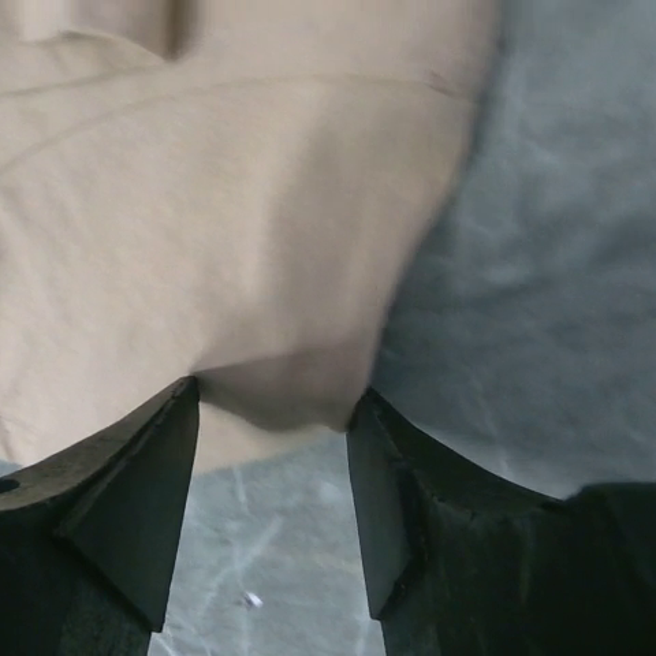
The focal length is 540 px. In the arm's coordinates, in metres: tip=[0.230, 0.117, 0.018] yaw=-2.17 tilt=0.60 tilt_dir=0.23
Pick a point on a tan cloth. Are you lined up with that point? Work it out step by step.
Tan cloth: at (122, 222)
Spot straight below the gripper: (278, 383)
Offset right in the image ≈ -0.055 m
Offset up in the image ≈ 0.039 m
Image right, in the arm's axes = (cos(yaw), sin(yaw)) = (cos(-2.17), sin(-2.17)) = (-0.564, -0.826)
Image up, in the arm's axes = (-sin(yaw), cos(yaw)) = (0.826, -0.564)
Move = offset right · image right + offset up · image up = -0.055 · (-0.564, -0.826) + 0.039 · (0.826, -0.564) = (0.063, 0.023) m
Goal = tip + move = (0.230, 0.117) + (0.063, 0.023) = (0.293, 0.140) m
Distance to move = √(0.063² + 0.023²) = 0.067 m
Lined up (within 0.02 m)? 0.067 ≥ 0.02, so no
